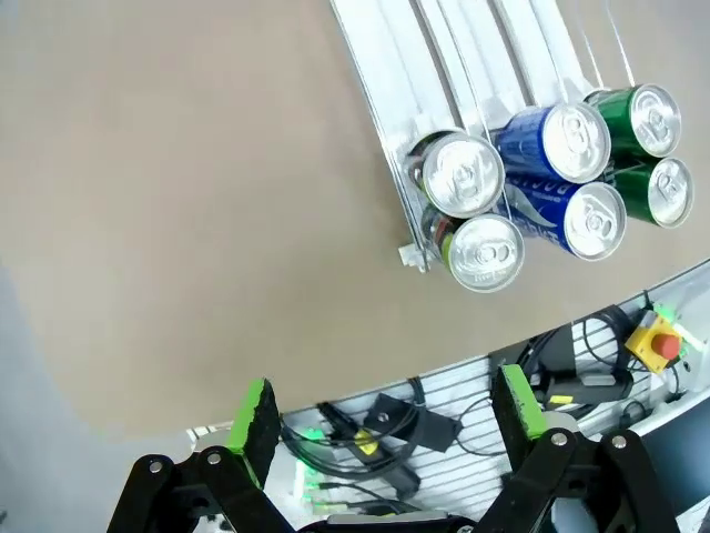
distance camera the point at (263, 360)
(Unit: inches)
16.4
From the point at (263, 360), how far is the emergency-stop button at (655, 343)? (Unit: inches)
22.2
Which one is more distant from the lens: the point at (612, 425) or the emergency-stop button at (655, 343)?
point at (612, 425)
